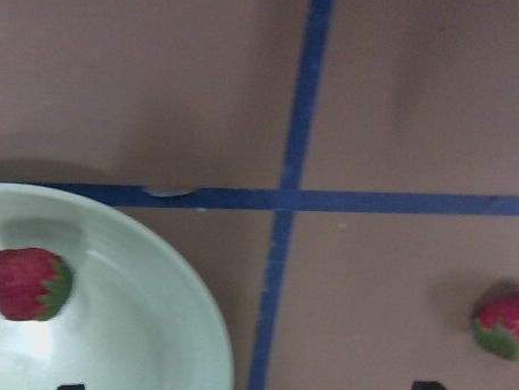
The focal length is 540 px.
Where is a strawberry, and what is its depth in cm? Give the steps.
Pixel: (28, 280)
Opposite edges: (25, 249), (25, 319)
Size in pixels = 319 - 249 = 70 px
Actual size: about 3.0 cm
Depth = focal length * actual size / size in pixels = 540 * 3.0 / 70 = 23.1 cm
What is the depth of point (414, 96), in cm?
22.9
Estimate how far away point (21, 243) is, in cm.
22.6
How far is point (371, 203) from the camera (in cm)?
24.7
